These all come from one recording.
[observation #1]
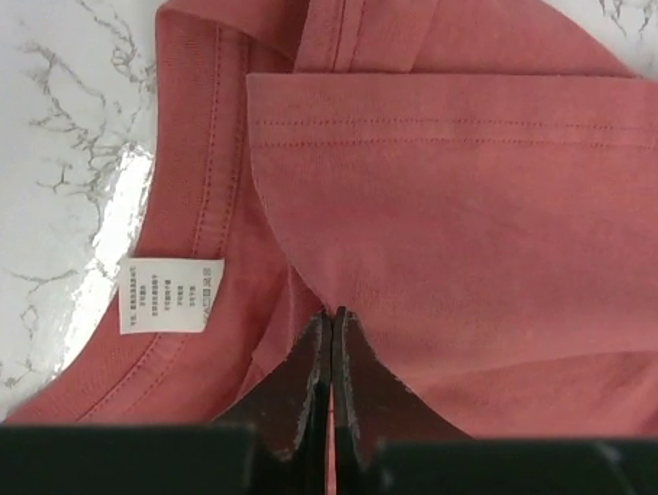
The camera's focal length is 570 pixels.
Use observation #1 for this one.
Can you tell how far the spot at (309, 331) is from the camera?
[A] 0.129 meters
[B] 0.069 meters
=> A
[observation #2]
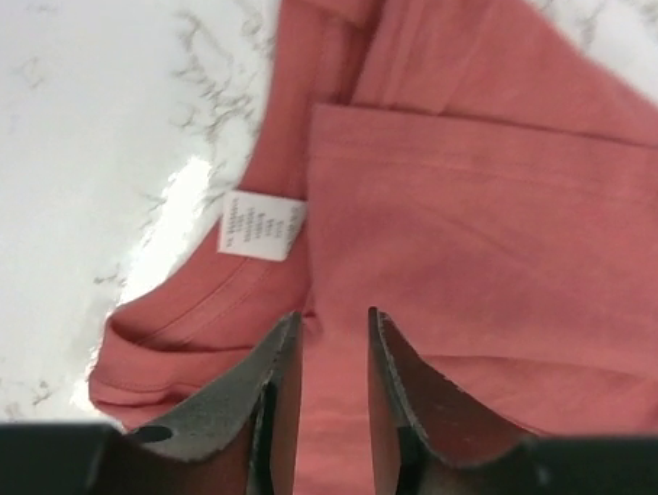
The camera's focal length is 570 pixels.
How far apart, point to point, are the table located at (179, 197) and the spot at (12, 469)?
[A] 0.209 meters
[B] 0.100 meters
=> A
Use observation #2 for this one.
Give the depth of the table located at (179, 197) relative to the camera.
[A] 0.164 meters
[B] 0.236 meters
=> B
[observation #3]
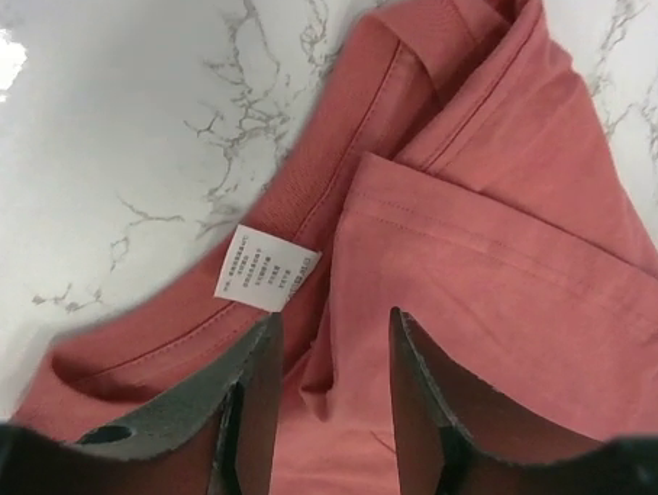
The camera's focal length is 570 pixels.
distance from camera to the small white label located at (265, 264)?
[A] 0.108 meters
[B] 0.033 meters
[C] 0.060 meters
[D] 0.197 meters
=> D
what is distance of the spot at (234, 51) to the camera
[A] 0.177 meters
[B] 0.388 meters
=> A
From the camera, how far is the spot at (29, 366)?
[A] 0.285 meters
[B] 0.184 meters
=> B
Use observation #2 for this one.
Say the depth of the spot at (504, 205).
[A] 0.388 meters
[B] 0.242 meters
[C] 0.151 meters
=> B
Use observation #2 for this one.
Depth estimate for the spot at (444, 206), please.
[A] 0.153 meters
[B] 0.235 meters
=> B
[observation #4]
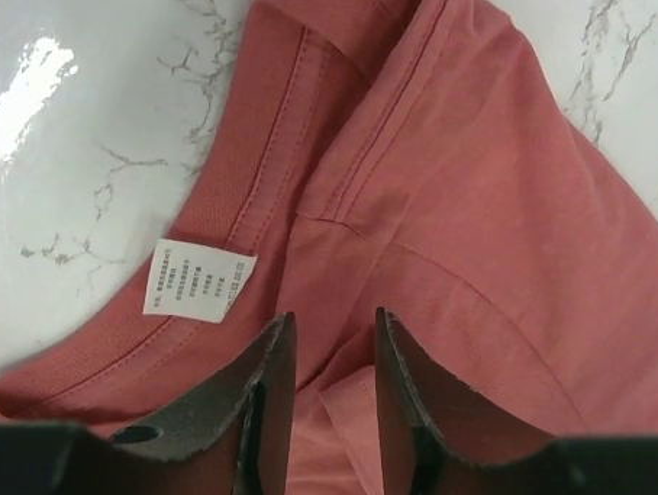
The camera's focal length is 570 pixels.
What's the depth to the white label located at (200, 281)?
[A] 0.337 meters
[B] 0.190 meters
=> B
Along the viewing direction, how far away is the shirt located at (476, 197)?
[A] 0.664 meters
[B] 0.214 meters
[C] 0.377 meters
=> B
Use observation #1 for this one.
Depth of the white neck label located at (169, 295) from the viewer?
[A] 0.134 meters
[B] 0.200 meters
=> B
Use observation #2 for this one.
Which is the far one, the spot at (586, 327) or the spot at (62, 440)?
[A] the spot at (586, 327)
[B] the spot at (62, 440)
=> A
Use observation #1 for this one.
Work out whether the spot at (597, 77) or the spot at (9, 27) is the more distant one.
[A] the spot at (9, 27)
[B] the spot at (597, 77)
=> B
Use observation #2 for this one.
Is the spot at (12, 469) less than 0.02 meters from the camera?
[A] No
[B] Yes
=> A
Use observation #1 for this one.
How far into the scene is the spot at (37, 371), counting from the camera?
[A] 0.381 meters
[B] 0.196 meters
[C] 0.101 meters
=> B
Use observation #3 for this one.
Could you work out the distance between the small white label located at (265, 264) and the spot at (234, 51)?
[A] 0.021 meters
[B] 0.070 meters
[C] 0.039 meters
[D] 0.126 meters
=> B
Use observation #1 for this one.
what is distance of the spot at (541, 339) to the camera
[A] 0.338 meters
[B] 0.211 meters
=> B
